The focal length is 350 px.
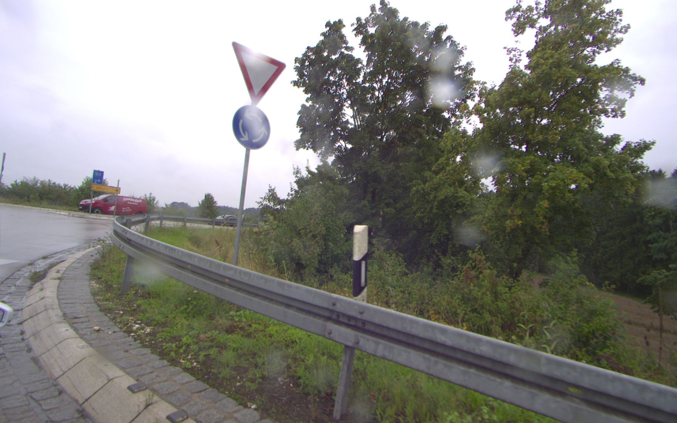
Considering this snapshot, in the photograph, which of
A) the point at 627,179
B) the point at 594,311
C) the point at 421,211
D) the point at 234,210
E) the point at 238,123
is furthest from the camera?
the point at 234,210

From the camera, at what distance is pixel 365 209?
1482 centimetres

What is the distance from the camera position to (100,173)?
2402 centimetres

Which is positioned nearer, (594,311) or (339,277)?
(594,311)

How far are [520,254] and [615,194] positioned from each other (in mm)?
2115

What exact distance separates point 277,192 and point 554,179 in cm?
994

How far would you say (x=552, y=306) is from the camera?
222 inches

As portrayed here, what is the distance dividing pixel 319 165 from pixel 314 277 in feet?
17.4

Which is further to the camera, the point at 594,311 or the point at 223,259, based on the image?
the point at 223,259

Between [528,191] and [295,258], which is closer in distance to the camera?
[528,191]

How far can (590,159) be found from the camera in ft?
24.8

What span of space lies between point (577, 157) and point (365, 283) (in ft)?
17.4

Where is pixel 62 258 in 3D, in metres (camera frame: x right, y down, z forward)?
(-5.81, 0.77, 7.30)

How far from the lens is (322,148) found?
16.1 m

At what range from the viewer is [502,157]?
748 cm

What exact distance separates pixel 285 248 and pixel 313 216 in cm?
104

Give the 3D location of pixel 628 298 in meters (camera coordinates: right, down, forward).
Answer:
(56.86, 14.73, 68.68)

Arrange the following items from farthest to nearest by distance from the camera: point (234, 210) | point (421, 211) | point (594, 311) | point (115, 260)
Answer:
point (234, 210), point (421, 211), point (115, 260), point (594, 311)

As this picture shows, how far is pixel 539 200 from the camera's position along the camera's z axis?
8.08 metres

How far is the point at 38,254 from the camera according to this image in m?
7.30

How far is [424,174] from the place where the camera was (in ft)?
47.5

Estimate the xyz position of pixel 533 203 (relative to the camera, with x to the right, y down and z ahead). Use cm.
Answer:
(447, -38, 805)

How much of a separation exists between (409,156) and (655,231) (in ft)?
296
